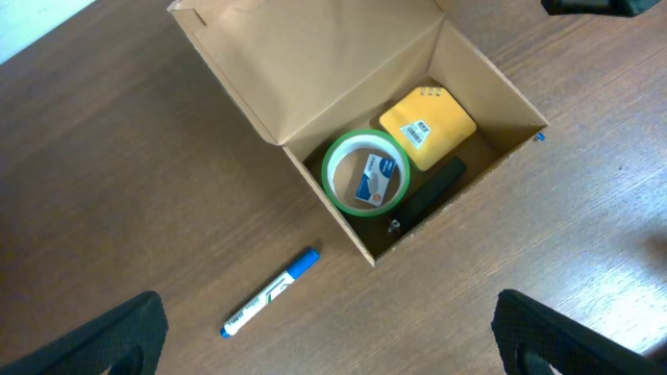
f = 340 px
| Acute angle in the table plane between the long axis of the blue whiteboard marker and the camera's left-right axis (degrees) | 41° |
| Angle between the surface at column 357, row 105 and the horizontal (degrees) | 88° |
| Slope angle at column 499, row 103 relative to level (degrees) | 89° |
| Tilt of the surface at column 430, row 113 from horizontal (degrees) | 2° |
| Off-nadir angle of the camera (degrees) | 11° |
